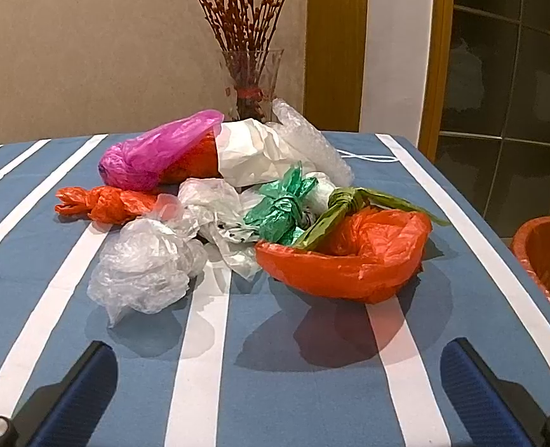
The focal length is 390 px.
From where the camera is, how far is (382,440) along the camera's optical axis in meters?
0.185

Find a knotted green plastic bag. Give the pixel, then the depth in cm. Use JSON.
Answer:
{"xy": [284, 204], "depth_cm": 33.1}

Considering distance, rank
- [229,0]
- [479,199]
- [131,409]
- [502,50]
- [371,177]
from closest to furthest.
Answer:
1. [131,409]
2. [371,177]
3. [229,0]
4. [502,50]
5. [479,199]

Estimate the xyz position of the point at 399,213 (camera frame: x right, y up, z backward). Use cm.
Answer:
(9.4, 0.8, -28.6)

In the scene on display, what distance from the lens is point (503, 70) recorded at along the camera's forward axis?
127.1 cm

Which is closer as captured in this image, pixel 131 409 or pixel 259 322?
pixel 131 409

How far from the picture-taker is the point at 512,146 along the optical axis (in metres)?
1.430

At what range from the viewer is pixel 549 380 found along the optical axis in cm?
20.8

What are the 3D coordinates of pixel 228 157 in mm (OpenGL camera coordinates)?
(-51, 73, -426)

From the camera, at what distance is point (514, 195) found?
1.547 metres

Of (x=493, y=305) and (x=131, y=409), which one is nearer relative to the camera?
(x=131, y=409)

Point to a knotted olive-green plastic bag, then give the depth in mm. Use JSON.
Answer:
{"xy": [335, 216], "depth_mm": 297}

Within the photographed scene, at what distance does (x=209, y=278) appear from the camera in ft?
1.024

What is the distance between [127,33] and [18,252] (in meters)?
0.841

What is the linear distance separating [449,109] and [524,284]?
1245 millimetres

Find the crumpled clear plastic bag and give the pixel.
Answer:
(148, 270)

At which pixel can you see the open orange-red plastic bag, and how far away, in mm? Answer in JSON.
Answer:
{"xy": [348, 258], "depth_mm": 229}

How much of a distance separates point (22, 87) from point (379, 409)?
4.174 feet

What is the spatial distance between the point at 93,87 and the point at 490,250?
1087mm

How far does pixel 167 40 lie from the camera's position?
96.5 cm

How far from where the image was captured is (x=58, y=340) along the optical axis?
241 mm
